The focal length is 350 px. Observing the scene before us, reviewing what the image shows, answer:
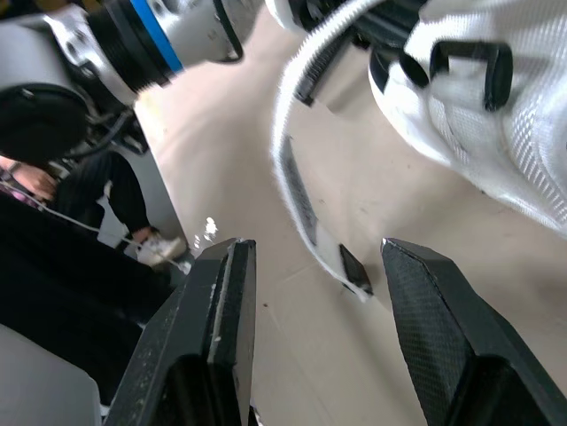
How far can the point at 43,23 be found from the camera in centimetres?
21.0

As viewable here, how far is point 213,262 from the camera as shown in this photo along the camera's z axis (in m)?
0.076

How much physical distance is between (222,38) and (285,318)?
0.615ft

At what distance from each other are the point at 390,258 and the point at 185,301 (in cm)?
6.1

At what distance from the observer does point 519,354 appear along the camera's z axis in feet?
0.193

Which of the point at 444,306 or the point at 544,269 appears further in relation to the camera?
the point at 544,269

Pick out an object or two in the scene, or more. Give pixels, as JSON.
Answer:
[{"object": "loose strap", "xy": [297, 190]}]

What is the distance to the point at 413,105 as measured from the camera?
5.17 inches

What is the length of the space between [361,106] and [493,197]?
0.297 feet

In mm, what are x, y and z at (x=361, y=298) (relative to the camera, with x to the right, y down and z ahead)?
(29, 32, 133)

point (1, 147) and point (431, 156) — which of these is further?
point (1, 147)

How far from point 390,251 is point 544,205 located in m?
0.045

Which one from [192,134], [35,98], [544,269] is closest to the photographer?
[544,269]

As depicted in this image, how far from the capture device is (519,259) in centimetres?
11.2

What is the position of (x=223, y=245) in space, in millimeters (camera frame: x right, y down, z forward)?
(-15, 7, 86)

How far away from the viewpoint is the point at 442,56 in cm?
10.1

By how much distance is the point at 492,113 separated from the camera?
0.298 ft

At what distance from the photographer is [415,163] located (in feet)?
0.502
